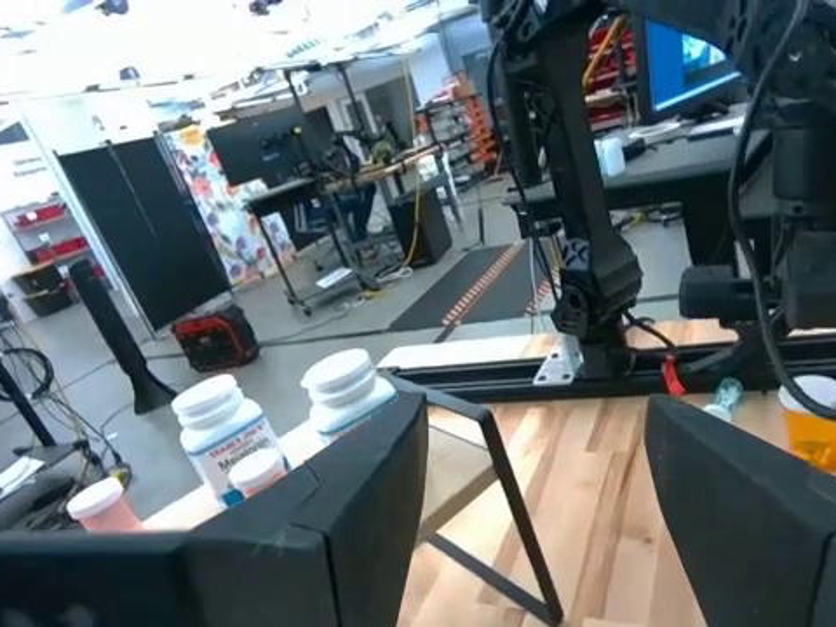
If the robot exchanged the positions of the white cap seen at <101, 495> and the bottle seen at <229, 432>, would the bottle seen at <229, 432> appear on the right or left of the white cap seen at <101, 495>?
left
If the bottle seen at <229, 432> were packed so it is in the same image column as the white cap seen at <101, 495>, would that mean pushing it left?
yes
